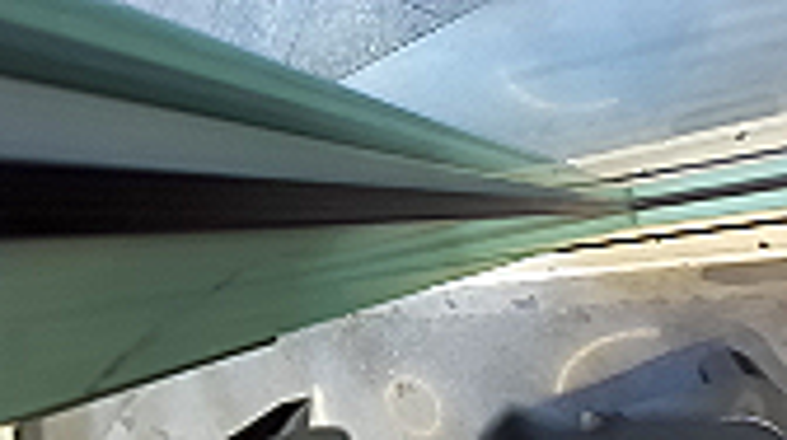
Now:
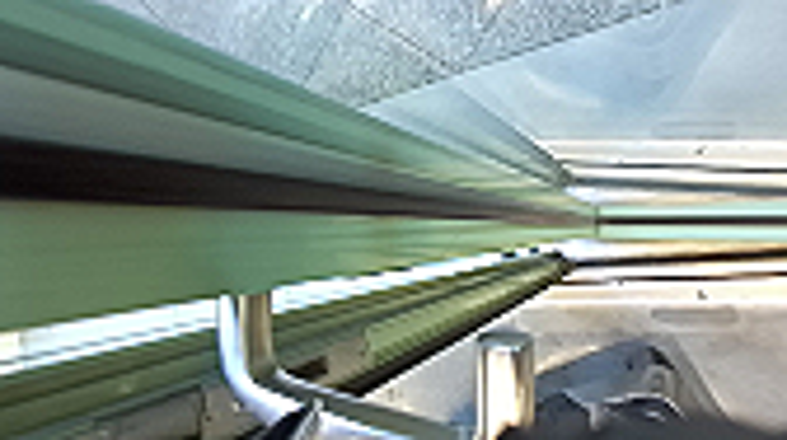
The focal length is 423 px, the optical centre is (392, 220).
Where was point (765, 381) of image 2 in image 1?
out of view
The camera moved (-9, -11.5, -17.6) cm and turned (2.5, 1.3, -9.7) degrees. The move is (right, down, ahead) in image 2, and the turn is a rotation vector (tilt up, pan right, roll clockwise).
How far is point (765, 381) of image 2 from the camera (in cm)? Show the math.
In image 1: out of view, so can't triangulate
Depth: about 78.0 cm
